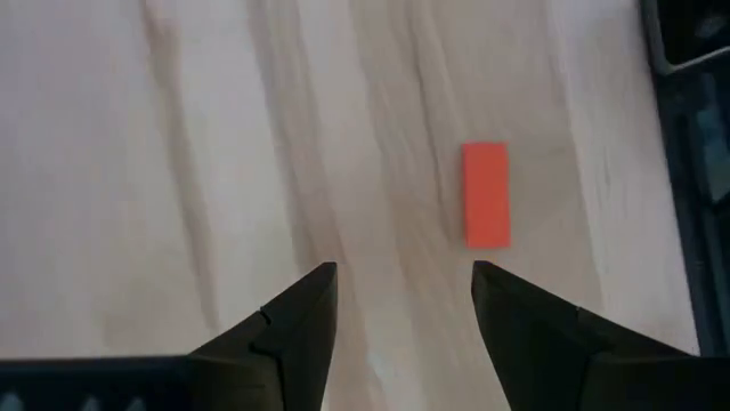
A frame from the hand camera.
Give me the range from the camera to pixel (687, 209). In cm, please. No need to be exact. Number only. 18
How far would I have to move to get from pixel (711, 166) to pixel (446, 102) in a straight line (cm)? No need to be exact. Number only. 13
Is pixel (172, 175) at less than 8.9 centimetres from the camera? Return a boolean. False
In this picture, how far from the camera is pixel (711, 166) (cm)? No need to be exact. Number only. 17
